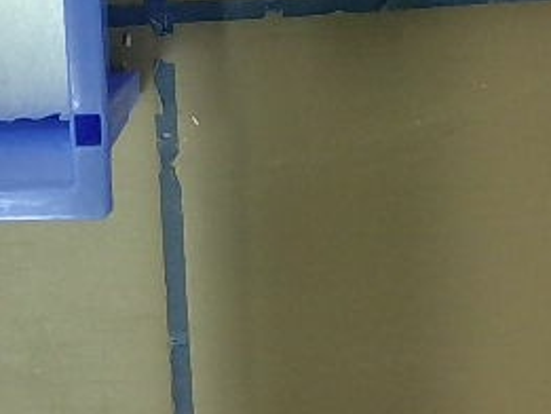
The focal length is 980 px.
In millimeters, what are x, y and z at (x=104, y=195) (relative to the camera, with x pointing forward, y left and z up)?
(313, 55, 4)

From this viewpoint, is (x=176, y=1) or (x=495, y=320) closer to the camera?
(x=176, y=1)

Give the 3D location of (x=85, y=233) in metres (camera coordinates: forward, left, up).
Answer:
(0.459, 0.090, -0.013)

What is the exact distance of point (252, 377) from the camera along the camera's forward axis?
0.48 metres

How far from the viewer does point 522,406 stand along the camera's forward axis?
49.4 cm

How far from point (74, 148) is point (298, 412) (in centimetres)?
22.5

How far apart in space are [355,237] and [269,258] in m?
0.04

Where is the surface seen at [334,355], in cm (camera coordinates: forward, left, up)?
(48.1, -2.8, -7.1)

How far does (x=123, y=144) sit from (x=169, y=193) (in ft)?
0.10

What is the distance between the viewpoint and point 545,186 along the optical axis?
18.49 inches

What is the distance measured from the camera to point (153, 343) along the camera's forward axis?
47.4cm

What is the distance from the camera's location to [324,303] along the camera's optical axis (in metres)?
0.47

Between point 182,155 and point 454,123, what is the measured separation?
126 millimetres

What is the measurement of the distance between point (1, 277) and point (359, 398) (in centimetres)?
18.2

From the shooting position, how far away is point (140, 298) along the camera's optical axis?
1.537 ft

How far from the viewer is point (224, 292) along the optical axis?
1.543ft

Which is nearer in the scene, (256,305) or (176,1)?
(176,1)

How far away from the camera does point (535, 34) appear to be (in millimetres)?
453

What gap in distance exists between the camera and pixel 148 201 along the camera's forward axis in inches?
18.01
